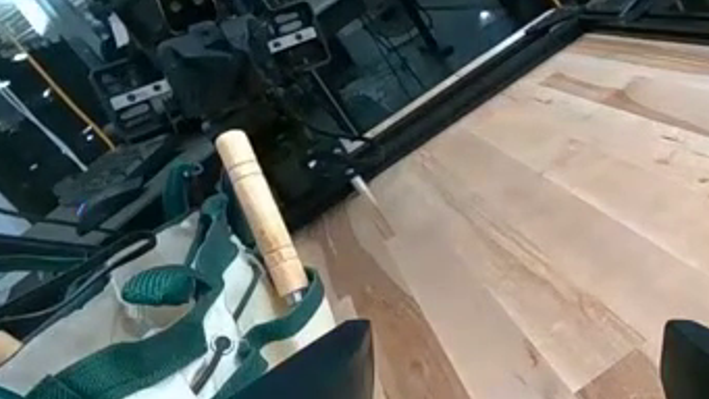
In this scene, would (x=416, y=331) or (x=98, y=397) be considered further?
(x=416, y=331)

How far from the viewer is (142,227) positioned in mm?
1125

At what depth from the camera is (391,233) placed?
0.598 metres

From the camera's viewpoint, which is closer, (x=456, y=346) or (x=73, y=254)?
(x=456, y=346)

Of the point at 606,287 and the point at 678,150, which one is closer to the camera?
the point at 606,287

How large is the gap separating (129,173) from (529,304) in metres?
0.967

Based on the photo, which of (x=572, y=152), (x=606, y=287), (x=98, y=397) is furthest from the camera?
(x=572, y=152)

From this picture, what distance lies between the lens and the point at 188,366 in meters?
0.275

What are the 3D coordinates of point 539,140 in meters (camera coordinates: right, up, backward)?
(0.163, 0.052, -0.575)

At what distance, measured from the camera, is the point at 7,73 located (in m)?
3.770

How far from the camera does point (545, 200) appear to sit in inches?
18.86

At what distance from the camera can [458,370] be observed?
1.230ft

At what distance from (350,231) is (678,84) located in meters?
0.325

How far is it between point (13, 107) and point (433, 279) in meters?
3.790

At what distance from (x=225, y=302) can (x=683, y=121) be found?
0.344 m

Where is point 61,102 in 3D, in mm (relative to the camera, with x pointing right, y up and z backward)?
(-1506, 500, -3832)

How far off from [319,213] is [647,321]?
1.571 feet

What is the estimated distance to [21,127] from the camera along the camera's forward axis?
12.444ft

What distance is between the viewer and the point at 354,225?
665mm

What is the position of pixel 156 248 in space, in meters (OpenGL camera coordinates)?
(-0.112, -0.029, -0.414)

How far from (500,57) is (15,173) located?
3551 mm

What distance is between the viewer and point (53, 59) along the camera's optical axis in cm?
381.5

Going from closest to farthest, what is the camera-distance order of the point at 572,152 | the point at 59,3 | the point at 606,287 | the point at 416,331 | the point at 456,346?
the point at 606,287, the point at 456,346, the point at 416,331, the point at 572,152, the point at 59,3
